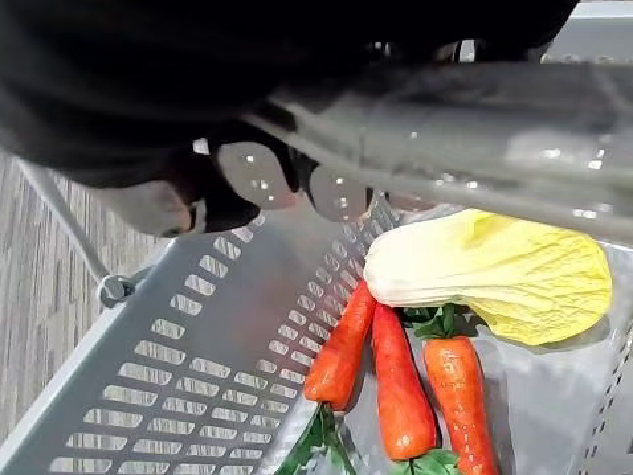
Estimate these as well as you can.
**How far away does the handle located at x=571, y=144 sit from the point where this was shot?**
The camera is 0.046 meters from the handle located at x=571, y=144.

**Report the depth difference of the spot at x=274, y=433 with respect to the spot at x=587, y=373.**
Around 0.080 meters, I think.

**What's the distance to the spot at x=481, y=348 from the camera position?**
Somewhere near 0.297 meters.

